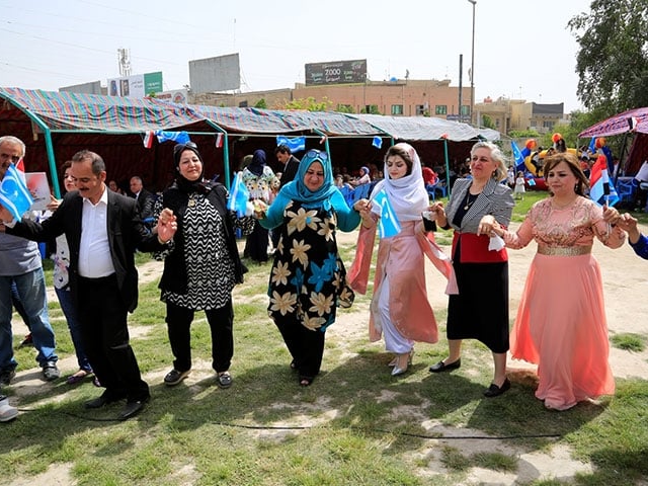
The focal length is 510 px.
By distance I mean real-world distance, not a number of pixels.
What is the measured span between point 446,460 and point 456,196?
1694 mm

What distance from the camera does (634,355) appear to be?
409 cm

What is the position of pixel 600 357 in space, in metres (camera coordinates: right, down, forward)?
(1.72, 0.71, 3.18)

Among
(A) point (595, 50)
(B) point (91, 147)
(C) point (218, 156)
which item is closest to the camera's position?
(B) point (91, 147)

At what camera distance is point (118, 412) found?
3319 mm

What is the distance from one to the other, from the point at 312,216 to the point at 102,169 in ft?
4.44

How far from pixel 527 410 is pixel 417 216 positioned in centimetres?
146

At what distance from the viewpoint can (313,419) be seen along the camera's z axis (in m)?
3.21

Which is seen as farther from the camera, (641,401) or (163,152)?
(163,152)

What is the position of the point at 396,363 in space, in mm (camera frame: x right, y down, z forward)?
(550, 919, 3891)

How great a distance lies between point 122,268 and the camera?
311cm

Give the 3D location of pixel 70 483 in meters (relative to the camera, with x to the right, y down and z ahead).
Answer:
(-1.30, 1.24, 2.63)

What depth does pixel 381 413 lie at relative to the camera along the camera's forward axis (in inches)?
128

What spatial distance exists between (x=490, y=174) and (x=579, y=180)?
526 mm

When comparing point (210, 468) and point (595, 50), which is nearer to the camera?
point (210, 468)

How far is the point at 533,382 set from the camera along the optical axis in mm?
3609

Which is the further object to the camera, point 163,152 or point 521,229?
point 163,152

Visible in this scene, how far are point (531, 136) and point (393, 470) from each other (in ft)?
166

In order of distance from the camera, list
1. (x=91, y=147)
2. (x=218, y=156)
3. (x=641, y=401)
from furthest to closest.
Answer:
1. (x=218, y=156)
2. (x=91, y=147)
3. (x=641, y=401)

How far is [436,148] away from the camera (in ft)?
70.9

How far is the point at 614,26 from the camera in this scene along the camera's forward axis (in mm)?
19042

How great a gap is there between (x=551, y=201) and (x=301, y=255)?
165 cm

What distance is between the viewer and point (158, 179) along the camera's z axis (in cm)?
1356
